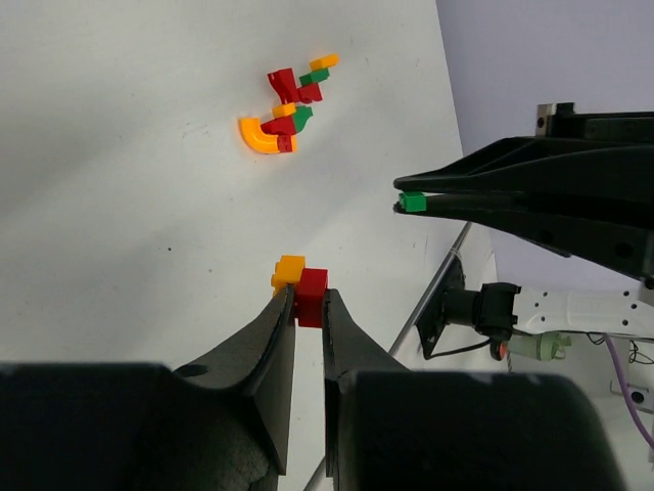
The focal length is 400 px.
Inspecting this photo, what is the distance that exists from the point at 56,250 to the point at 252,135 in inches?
6.99

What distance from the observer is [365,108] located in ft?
1.665

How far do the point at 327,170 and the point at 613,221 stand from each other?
31.9 centimetres

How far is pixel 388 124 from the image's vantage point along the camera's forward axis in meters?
0.556

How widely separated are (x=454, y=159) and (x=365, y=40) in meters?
0.327

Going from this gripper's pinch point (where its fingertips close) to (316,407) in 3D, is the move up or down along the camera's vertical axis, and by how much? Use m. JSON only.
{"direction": "down", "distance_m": 0.164}

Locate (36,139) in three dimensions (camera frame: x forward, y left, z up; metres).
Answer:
(0.233, 0.171, 0.064)

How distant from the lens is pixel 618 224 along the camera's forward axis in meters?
0.162

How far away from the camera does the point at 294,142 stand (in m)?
0.384

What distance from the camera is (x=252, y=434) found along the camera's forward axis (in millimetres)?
65

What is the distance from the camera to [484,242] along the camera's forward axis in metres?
0.892

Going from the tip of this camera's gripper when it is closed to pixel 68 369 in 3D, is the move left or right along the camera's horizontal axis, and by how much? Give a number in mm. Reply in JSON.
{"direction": "left", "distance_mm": 17}

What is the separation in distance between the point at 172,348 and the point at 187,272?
5.9 cm

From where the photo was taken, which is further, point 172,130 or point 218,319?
point 218,319

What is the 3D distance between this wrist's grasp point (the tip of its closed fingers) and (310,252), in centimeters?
28.6

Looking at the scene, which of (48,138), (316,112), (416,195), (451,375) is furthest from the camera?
(316,112)

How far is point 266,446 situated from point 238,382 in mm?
22

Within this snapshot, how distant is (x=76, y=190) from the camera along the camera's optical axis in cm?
25.1

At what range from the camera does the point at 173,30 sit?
0.979ft

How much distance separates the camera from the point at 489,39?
685mm

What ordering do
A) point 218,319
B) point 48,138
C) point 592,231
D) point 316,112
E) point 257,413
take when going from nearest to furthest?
point 257,413 → point 592,231 → point 48,138 → point 218,319 → point 316,112

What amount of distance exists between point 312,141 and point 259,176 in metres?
0.088

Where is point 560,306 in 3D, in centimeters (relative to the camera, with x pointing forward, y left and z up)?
(54.6, -32.3, -8.0)

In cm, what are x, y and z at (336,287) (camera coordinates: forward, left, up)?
(47.5, -1.3, -4.7)

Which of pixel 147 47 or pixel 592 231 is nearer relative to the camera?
pixel 592 231

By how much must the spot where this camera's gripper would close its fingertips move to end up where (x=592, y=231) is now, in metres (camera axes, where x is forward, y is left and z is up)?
(0.020, -0.120, 0.025)

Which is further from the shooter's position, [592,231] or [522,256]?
[522,256]
